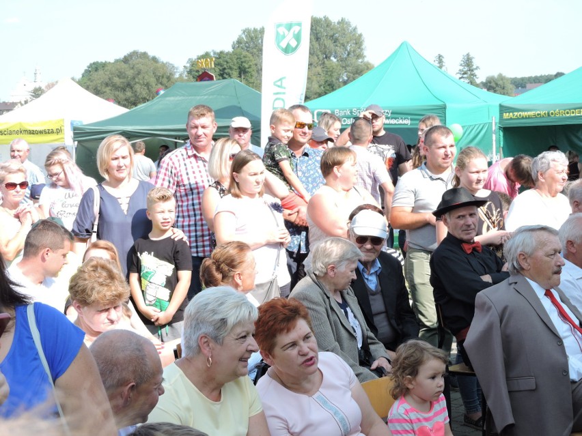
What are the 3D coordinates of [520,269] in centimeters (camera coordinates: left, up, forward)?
(-134, -30, 402)

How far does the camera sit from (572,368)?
12.8 feet

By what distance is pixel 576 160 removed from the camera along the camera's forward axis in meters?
11.3

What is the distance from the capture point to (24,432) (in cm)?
70

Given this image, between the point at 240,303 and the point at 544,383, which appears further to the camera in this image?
the point at 544,383

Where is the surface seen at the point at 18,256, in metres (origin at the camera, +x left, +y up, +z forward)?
(2.00, -0.28, 5.04)

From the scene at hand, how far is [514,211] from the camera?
5.38m

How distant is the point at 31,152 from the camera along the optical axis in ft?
71.0

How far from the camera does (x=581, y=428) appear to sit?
3.81 m

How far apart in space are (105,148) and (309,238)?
1663mm

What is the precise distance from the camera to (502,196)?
5859 mm

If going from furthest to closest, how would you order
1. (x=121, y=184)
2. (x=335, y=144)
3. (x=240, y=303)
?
1. (x=335, y=144)
2. (x=121, y=184)
3. (x=240, y=303)

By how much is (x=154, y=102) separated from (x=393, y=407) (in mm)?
14620

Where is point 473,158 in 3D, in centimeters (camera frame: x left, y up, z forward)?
(-136, 44, 514)

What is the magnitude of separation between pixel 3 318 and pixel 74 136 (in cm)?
1498

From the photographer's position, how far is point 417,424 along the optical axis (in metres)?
3.50

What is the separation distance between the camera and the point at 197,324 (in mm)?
2787

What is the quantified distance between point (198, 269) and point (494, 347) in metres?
2.28

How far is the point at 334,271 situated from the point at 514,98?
892 centimetres

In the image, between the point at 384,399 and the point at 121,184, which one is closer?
the point at 384,399

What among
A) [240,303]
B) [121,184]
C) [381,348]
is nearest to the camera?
[240,303]

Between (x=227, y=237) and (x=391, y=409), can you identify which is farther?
(x=227, y=237)

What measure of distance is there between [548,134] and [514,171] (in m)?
8.52
